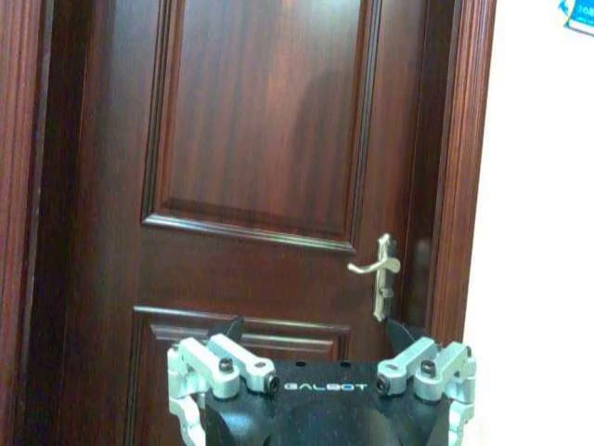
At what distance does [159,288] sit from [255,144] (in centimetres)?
26.8

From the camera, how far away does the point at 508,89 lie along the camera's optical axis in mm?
580

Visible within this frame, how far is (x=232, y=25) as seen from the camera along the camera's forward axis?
0.571 m

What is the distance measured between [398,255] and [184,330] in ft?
1.422

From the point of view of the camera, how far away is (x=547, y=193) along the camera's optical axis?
0.594 m

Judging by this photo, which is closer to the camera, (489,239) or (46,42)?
(46,42)

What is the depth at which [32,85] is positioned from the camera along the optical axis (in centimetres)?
43.8

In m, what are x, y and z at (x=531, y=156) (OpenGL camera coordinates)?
(0.441, 0.095, -0.588)

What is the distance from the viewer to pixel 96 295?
1.742ft

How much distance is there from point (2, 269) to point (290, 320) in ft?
1.459

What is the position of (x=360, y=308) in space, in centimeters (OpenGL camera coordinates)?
(11.8, -13.3, -62.3)

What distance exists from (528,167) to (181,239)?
66.7 centimetres

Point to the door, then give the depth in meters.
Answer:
(261,167), 0.587 meters

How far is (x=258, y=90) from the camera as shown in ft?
1.916

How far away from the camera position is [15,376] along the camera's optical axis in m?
0.431

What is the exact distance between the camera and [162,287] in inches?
21.79

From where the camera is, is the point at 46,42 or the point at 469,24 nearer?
the point at 46,42
